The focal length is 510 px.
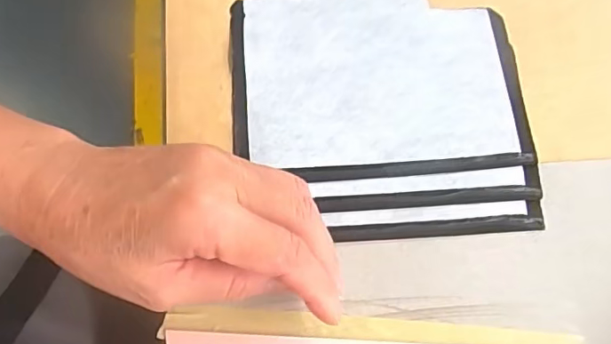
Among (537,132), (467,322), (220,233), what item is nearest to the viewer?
(220,233)

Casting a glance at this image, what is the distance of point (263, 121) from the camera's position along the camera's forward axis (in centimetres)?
30.3

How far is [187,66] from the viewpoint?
0.317 meters

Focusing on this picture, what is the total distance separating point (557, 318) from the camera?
10.59 inches

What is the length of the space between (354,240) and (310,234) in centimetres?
6.4

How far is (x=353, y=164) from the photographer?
0.962 feet

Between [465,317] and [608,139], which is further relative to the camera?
[608,139]

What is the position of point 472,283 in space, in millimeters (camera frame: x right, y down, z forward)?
(92, 61, 275)

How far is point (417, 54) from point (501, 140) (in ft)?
0.241

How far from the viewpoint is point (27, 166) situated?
0.224m

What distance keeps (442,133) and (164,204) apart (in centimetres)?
17.0

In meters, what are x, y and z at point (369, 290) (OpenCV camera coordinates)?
(0.035, 0.064, 0.274)

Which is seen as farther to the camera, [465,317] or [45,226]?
[465,317]

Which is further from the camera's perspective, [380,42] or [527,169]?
[380,42]

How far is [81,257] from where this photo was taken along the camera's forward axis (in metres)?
0.215

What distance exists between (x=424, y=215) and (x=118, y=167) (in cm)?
16.1

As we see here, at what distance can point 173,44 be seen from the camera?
321 mm

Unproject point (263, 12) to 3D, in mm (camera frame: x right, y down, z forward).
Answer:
(-27, -101, 328)

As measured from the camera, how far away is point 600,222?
0.285 meters

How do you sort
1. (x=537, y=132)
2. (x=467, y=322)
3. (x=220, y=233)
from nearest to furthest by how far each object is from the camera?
(x=220, y=233), (x=467, y=322), (x=537, y=132)

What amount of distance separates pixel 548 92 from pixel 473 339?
0.157m

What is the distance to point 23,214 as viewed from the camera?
218 millimetres

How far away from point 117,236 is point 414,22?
22.1 centimetres
